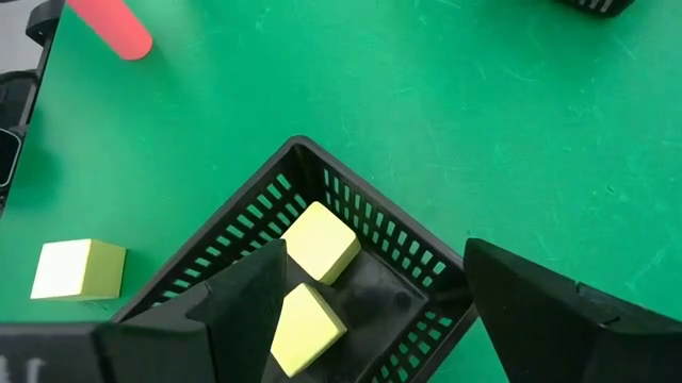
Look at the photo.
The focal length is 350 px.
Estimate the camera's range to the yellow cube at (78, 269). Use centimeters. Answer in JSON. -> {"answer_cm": 19.1}
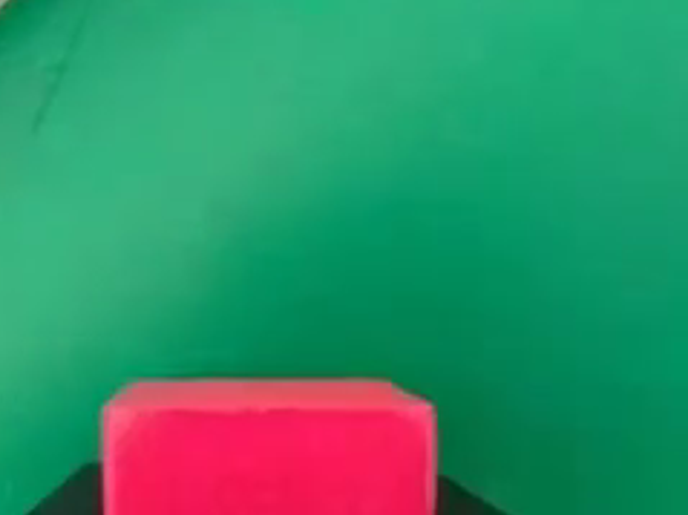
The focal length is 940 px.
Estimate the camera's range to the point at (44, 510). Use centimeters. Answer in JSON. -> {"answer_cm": 8.6}
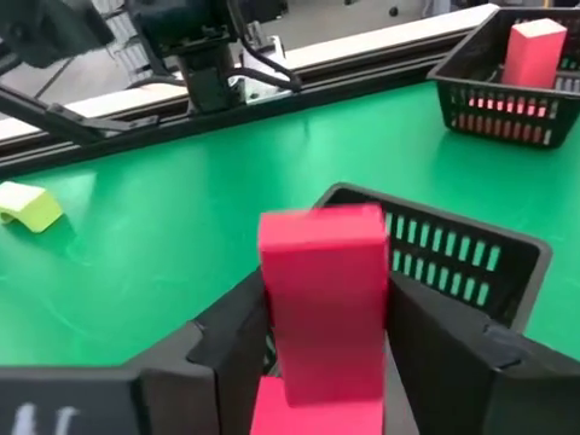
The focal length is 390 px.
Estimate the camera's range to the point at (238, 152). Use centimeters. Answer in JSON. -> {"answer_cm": 37.7}
